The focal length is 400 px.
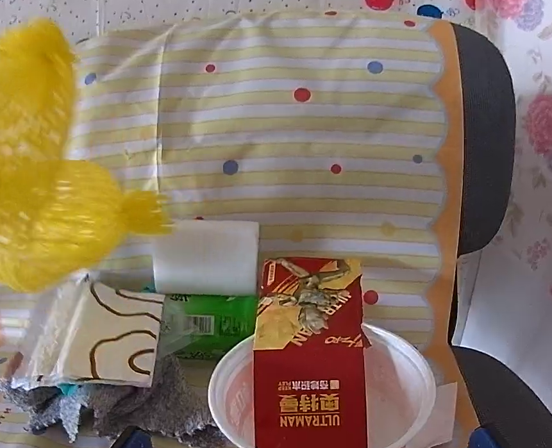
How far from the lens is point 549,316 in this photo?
74.0cm

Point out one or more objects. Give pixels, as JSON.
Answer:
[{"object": "white foam block", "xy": [206, 259]}, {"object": "grey rag", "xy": [152, 416]}, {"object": "red Ultraman carton", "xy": [312, 358]}, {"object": "silver wrapper", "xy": [100, 339]}, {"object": "green packet", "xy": [209, 326]}]

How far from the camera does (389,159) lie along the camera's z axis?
477 millimetres

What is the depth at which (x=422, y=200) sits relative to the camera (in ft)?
1.57

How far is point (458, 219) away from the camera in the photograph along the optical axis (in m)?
0.47

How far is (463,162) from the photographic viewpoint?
467mm

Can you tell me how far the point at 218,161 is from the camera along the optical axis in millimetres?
497

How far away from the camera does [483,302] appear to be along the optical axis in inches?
39.21

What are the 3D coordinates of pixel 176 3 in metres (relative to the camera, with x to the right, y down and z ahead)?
(-0.213, -0.481, 0.738)

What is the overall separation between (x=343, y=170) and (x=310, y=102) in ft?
0.31

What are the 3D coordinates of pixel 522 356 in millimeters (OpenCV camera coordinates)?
(622, 305, 824)

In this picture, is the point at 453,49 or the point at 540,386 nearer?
the point at 453,49

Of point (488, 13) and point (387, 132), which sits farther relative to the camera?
point (488, 13)

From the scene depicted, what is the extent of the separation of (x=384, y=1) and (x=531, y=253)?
676mm

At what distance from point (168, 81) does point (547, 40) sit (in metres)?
0.78

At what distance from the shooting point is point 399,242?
0.48 meters

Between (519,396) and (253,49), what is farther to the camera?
(253,49)

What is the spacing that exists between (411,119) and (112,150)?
381mm
